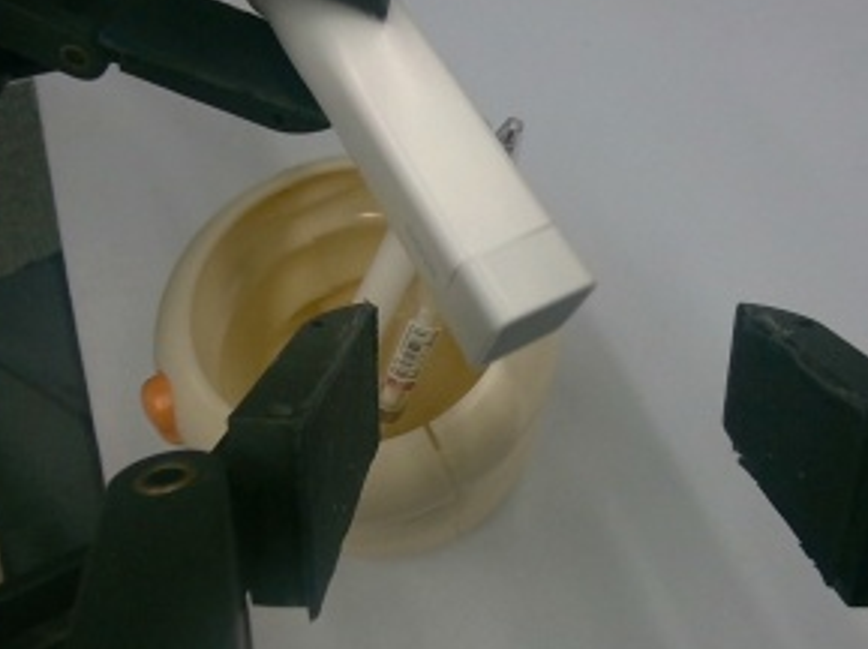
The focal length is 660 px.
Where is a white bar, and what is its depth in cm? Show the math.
Position in the image: (421, 157)
Edge pixels: (337, 1), (540, 335)
Apparent size = sqrt((540 - 337)**2 + (335 - 1)**2) = 391 px
Actual size ~ 6.8 cm
Distance = focal length * actual size / apparent size = 660 * 6.8 / 391 = 11.5 cm
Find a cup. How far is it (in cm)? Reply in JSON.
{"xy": [473, 461], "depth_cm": 15.2}
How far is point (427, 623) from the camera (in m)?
0.217
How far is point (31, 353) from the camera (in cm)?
31.7
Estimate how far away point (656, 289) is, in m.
0.277
